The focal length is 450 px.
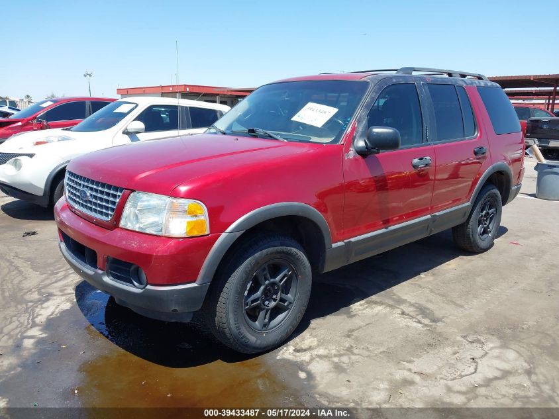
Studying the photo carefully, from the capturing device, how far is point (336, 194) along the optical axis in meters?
3.37

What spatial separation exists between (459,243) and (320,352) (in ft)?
9.51

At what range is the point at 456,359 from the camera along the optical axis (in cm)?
318

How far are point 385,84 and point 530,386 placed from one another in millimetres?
2526

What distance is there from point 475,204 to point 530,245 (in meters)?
1.38

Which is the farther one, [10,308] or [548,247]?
[548,247]

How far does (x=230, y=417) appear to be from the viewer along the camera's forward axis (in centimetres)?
258

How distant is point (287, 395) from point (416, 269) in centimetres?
269

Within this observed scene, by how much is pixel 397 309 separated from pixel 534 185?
329 inches

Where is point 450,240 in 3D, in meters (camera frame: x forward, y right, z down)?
(6.08, 2.28, 0.42)

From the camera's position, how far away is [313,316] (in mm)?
3814

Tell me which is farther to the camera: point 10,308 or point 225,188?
point 10,308

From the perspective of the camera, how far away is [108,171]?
3.04 meters

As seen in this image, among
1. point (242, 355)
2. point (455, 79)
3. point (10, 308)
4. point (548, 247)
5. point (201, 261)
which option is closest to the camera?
point (201, 261)

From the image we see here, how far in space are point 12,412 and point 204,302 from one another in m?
1.22

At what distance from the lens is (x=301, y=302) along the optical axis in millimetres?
3369

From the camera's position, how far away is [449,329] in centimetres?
361

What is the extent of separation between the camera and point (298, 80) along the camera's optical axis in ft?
14.2

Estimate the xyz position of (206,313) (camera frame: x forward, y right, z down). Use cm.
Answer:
(297, -47, 68)

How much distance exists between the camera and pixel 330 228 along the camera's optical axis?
3386 mm

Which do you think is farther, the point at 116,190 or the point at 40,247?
the point at 40,247

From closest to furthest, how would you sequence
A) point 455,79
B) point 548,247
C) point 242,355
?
point 242,355
point 455,79
point 548,247

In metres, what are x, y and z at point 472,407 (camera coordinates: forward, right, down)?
(2.68, 1.14, 1.17)
